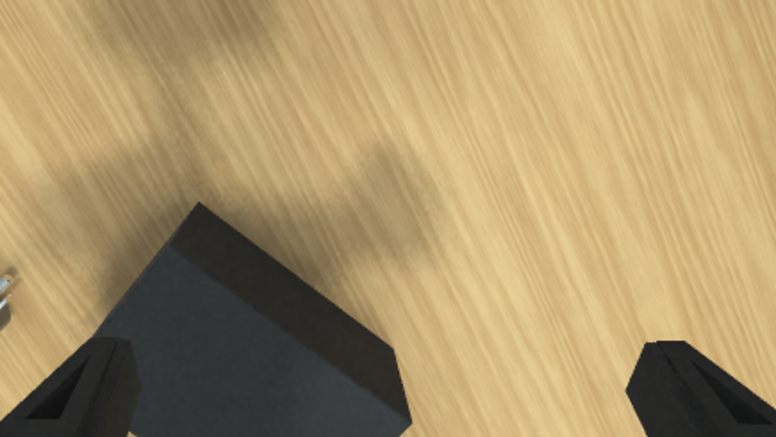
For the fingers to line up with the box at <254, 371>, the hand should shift 3.7 cm left.
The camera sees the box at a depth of 23.2 cm.
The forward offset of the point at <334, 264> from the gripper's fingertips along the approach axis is 14.8 cm.
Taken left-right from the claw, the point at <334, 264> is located 0.5 cm left.
